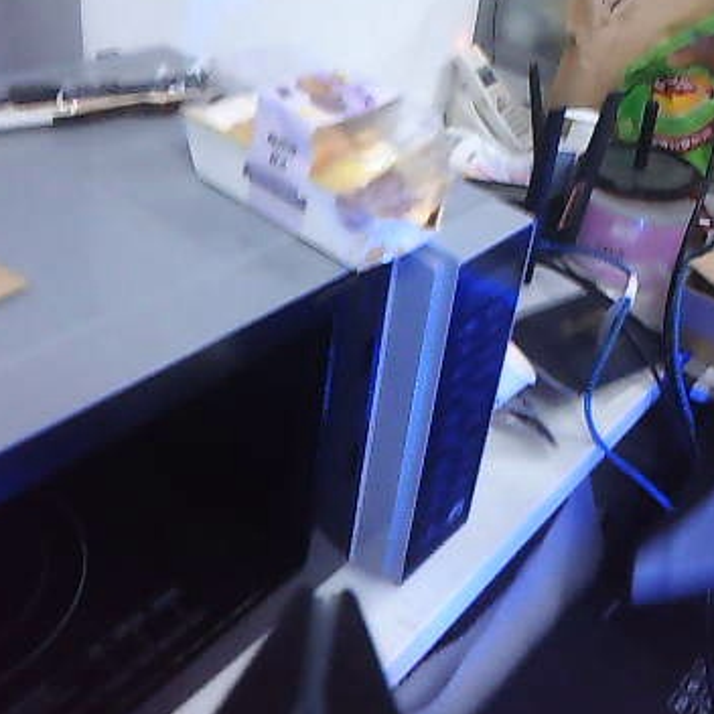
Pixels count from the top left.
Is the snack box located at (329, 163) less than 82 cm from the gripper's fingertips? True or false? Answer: true
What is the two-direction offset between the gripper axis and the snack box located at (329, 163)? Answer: 3.5 cm left, 10.4 cm down
